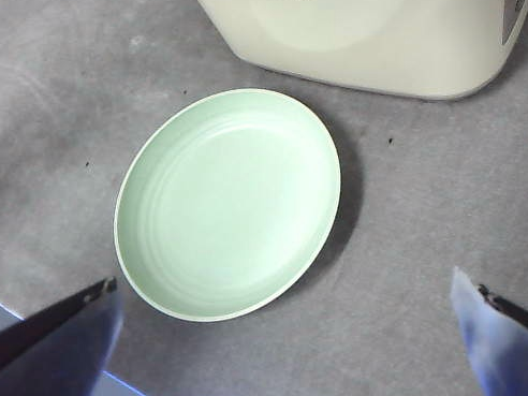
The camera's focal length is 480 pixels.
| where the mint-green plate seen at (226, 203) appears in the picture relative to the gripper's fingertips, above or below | above |
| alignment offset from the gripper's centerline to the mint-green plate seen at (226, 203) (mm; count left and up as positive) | +54, -81 |
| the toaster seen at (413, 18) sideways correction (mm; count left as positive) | -74 |
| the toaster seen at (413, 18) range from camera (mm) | 294 |
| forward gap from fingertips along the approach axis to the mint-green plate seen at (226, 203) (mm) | 264 |
